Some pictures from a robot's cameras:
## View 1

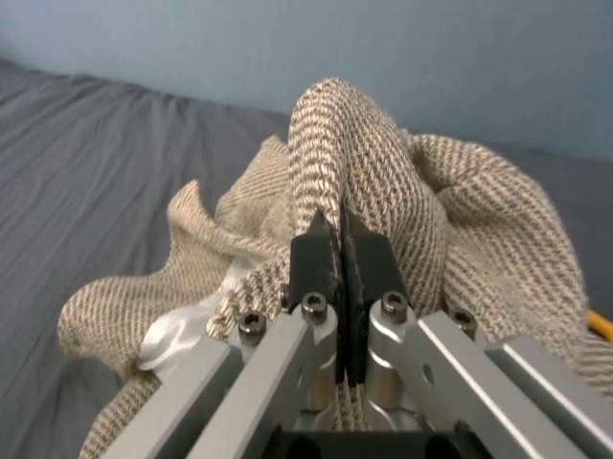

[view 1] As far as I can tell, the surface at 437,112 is 20.0 inches from the camera.
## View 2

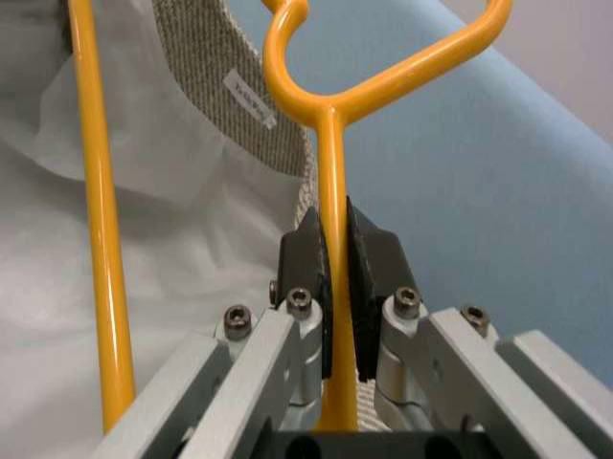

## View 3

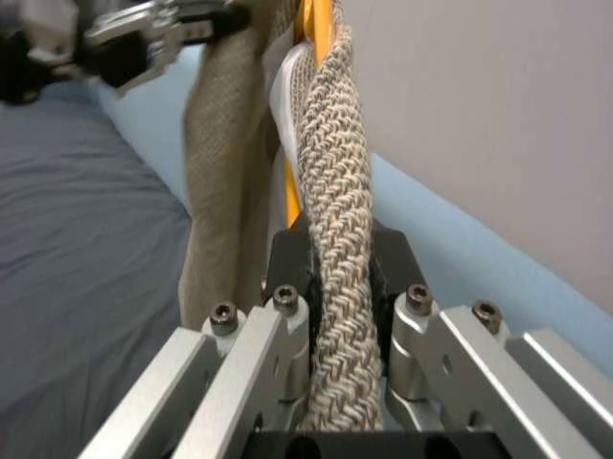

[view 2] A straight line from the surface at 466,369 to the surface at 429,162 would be 20.9 inches long.
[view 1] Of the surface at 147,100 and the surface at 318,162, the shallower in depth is the surface at 318,162.
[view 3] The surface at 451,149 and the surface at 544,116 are 6.2 inches apart.
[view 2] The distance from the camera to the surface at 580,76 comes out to 21.0 inches.
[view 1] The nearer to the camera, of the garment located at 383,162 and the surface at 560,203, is the garment located at 383,162.
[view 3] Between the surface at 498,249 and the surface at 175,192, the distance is 36.5 inches.
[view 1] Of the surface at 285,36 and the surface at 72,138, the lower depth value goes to the surface at 285,36.
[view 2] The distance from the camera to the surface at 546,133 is 18.4 inches.
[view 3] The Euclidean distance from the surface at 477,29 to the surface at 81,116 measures 52.4 inches.
